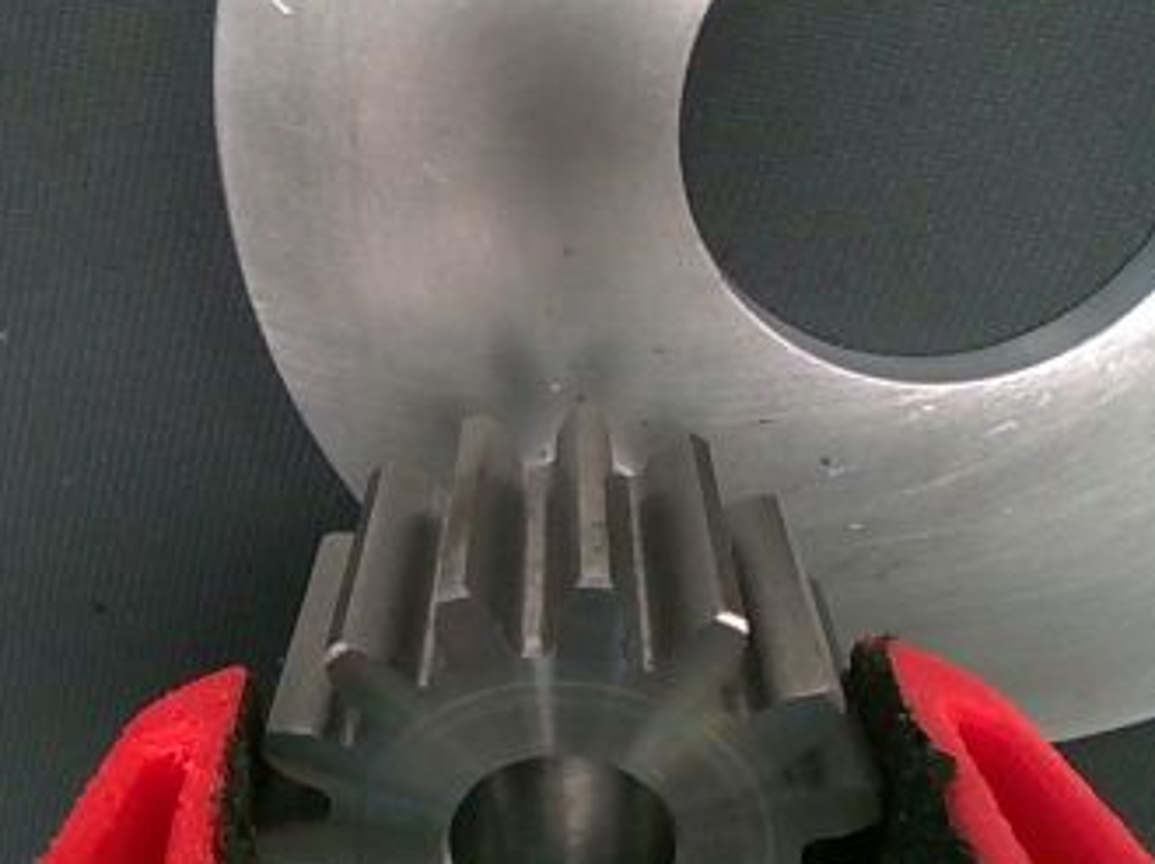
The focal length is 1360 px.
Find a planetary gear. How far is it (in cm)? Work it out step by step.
Position in the image: (561, 827)
Opposite edges: (267, 736), (852, 736)
Span in the image = 852 - 267 = 585 px
True span ≈ 3.8 cm
Depth = focal length × true span / span in the image = 1360 × 3.8 / 585 = 8.8 cm
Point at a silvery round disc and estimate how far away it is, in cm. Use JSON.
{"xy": [456, 75], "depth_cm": 12.3}
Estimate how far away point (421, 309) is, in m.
0.132
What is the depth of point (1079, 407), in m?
0.130
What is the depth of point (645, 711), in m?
0.086
